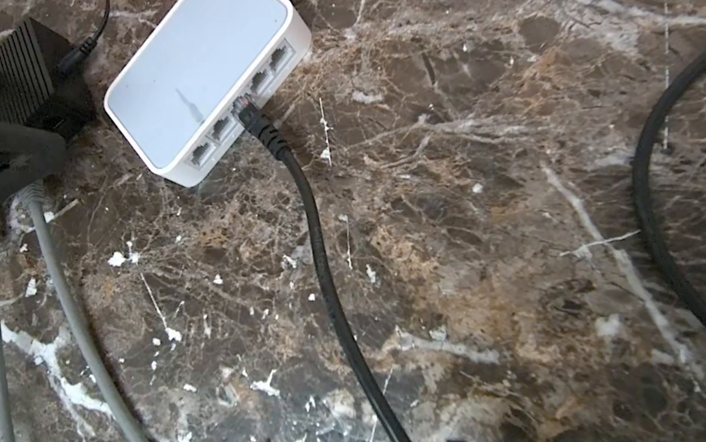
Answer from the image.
Out of the point at column 619, row 359 and the point at column 529, row 11, closest to the camera is the point at column 619, row 359.
Out of the point at column 435, row 95 and the point at column 649, row 215, closest to the camera is the point at column 649, row 215.
Out of the point at column 492, row 170 and the point at column 228, row 282, closest to the camera is the point at column 492, row 170.
The black moulded plug at column 257, row 123 appears at a camera distance of 21.9 cm.
The actual distance between the point at column 304, row 195 and the black moulded plug at column 257, row 123 is close to 4.6 cm.
